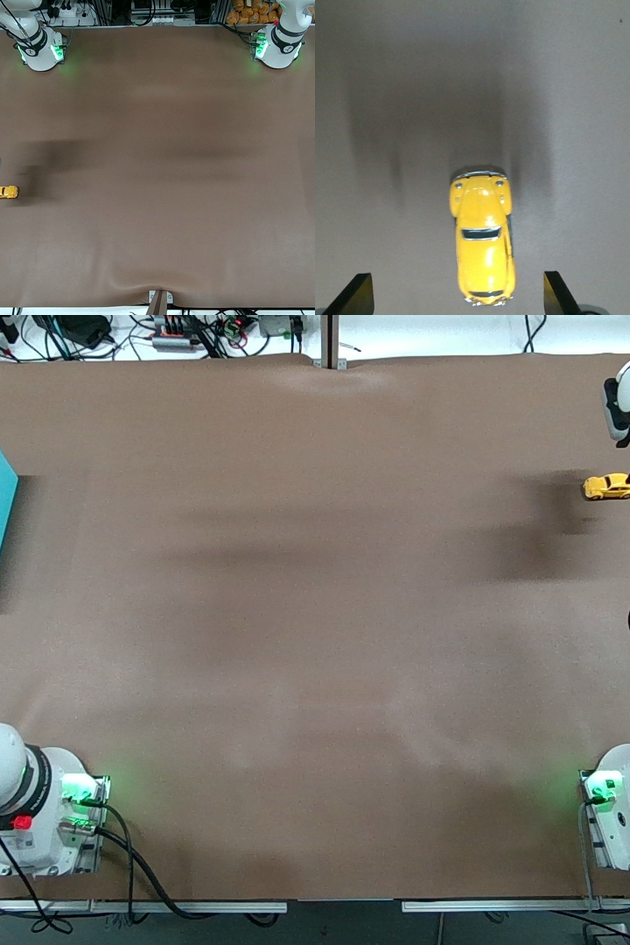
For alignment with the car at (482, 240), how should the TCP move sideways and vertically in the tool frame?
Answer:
For the TCP to aim directly at the car at (482, 240), the required in-plane correction is 0.014 metres to the right and 0.010 metres up.
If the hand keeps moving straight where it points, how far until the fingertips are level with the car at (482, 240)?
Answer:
Projected onto the approach axis, the distance from the fingertips to the car at (482, 240) comes to 0.028 metres.
